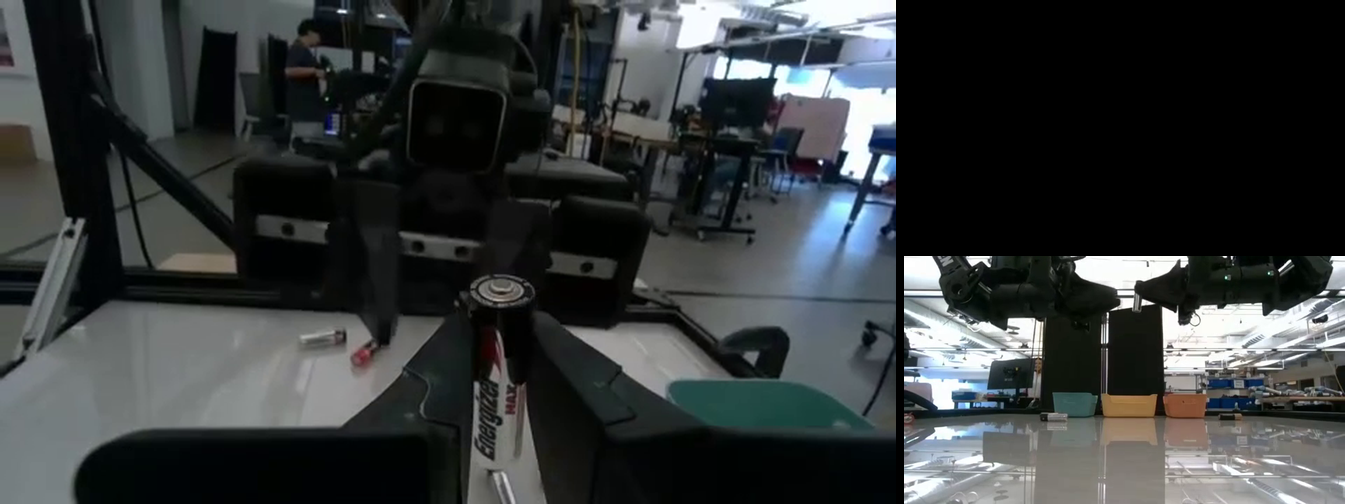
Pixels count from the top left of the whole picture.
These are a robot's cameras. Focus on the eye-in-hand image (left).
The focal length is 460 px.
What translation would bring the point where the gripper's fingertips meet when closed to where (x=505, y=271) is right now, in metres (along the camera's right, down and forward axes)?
(0.012, -0.012, 0.084)

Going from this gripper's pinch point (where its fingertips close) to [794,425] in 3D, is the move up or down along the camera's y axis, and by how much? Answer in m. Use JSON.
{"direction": "down", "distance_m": 0.132}

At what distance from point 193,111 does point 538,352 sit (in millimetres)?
6452

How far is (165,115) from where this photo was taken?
5.120 m

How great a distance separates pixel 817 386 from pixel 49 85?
2726mm

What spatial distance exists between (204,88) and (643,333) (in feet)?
20.211

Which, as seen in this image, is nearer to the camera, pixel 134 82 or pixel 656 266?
pixel 656 266

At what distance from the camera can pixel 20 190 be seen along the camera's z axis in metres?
3.610

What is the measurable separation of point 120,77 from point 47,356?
5.760 m

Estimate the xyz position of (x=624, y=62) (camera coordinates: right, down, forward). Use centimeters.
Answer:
(195.1, -217.8, 509.2)

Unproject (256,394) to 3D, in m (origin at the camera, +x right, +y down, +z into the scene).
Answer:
(-0.179, 0.127, 0.413)

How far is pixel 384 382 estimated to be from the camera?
44.9 cm

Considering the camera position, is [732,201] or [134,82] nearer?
[732,201]

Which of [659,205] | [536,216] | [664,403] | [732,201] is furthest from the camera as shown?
[659,205]

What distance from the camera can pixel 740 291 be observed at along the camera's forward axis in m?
3.063

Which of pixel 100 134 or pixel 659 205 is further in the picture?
pixel 659 205

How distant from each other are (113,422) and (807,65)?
6688 mm

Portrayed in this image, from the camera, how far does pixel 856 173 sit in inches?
200.80

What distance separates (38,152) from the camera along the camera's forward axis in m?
4.292

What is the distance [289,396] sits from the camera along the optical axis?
1.355 ft

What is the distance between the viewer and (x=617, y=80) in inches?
203.43

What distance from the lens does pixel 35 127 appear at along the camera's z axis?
13.650ft

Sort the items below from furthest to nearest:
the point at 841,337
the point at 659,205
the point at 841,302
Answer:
the point at 659,205 → the point at 841,302 → the point at 841,337

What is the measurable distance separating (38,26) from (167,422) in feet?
1.296

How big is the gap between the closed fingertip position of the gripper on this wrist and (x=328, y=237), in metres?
0.115

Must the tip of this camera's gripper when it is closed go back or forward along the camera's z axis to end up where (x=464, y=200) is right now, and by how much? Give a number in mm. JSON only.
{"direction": "forward", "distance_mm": 107}

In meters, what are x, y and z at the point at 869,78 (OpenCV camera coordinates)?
(4.539, -1.914, 4.885)
